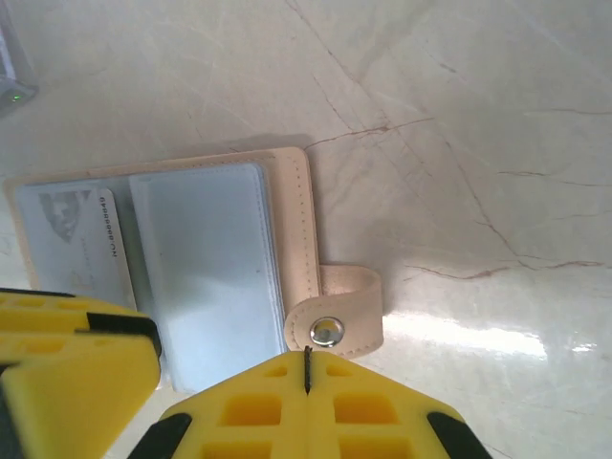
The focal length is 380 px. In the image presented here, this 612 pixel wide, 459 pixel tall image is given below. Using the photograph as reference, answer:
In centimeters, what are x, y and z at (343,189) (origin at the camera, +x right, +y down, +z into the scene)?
(1.4, -1.3, 12.3)

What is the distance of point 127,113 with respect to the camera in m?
0.148

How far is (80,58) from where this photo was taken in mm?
150

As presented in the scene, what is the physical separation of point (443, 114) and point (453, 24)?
0.023 metres

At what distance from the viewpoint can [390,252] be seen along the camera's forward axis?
0.123 meters

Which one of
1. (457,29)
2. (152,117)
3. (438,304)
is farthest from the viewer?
(152,117)

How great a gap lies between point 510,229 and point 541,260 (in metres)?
0.012

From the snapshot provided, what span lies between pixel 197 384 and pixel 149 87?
0.399 feet

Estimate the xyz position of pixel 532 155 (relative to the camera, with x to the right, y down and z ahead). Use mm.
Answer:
(63, -20, 101)

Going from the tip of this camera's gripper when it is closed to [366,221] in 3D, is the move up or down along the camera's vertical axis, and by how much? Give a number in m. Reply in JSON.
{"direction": "up", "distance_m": 0.038}

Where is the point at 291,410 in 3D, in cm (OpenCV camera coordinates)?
(-0.2, 3.1, 6.4)

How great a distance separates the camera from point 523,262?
109mm

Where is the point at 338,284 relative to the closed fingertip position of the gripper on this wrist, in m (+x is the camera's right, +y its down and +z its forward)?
(0.012, -0.016, 0.039)

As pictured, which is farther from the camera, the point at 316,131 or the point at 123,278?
the point at 123,278

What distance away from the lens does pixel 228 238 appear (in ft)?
0.435

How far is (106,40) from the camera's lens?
143mm

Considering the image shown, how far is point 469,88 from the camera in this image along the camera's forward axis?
10.3 centimetres

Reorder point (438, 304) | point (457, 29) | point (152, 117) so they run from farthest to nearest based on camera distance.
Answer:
1. point (152, 117)
2. point (438, 304)
3. point (457, 29)

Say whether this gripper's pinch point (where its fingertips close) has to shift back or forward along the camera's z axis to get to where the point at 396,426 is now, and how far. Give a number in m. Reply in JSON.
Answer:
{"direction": "back", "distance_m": 0.034}

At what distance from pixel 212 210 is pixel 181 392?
0.088m

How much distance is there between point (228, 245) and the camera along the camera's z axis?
0.133 m

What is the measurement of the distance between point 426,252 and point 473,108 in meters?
0.044

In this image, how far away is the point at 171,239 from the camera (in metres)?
0.142

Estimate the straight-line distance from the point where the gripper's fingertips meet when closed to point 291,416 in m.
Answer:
0.031

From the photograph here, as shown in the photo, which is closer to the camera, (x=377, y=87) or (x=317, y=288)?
(x=377, y=87)

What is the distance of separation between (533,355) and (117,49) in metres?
0.180

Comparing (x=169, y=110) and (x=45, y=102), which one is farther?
(x=45, y=102)
